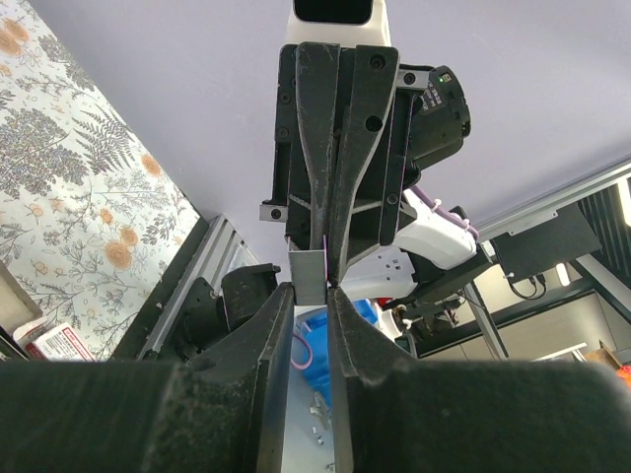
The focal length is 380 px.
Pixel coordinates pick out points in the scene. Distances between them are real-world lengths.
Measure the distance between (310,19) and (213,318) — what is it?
1.287ft

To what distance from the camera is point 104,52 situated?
2.074 ft

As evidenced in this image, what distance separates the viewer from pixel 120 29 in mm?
618

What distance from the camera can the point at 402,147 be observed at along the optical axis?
8.36 inches

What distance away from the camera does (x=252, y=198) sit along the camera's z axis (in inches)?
30.95

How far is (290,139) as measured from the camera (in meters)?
0.208

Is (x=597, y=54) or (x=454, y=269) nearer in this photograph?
(x=454, y=269)

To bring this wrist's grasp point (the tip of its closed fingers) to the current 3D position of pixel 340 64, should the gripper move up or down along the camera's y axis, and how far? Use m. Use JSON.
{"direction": "up", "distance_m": 0.106}

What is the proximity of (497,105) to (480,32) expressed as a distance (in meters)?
0.132

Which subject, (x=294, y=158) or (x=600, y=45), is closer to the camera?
(x=294, y=158)

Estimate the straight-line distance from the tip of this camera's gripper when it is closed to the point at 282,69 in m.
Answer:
0.121

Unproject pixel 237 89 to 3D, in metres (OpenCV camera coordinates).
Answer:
(-0.142, -0.269, 0.674)

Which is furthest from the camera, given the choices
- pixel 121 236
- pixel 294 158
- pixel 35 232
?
pixel 121 236

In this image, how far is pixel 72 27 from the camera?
604mm

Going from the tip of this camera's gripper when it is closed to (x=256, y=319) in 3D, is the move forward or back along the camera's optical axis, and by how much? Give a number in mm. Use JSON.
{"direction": "back", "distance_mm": 45}

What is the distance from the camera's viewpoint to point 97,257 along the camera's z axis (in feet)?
1.488

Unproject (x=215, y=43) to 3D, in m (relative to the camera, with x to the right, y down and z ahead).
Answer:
(-0.171, -0.331, 0.636)

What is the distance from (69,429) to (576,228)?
40.85 inches

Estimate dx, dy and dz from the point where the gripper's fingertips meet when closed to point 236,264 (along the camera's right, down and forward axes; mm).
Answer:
(-157, 27, 607)

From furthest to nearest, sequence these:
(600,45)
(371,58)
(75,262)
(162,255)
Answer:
(600,45), (162,255), (75,262), (371,58)

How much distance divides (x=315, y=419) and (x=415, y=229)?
0.505 meters

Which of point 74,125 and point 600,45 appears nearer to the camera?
point 74,125

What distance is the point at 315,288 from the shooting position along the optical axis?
0.139 meters

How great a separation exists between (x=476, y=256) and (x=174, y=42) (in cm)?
58.4

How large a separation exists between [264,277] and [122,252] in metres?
0.190

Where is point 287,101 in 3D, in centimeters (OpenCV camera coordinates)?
(-1.6, -7.4, 20.2)

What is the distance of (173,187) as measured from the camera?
0.676 meters
